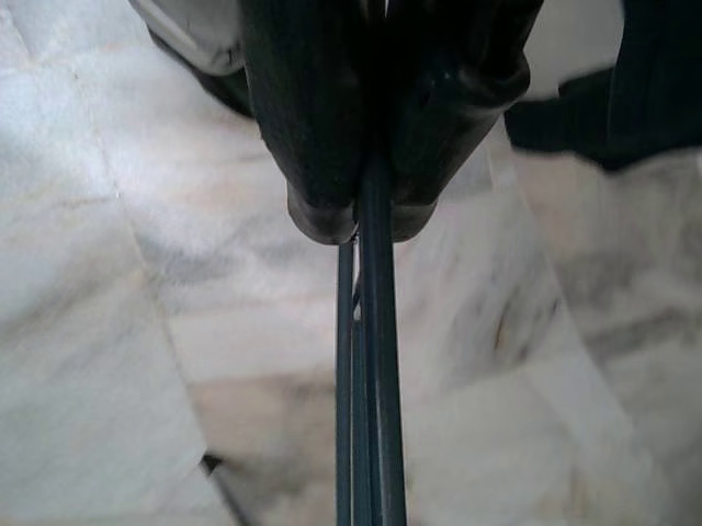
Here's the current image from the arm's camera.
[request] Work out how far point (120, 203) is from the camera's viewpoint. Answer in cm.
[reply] Approx. 60.9 cm
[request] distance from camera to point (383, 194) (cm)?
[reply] Approx. 6.8 cm
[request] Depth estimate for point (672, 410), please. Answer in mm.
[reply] Approx. 843 mm
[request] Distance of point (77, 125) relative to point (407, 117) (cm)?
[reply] Approx. 67.0 cm
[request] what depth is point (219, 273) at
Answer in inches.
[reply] Approx. 25.2 in
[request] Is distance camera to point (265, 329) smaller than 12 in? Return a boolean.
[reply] False
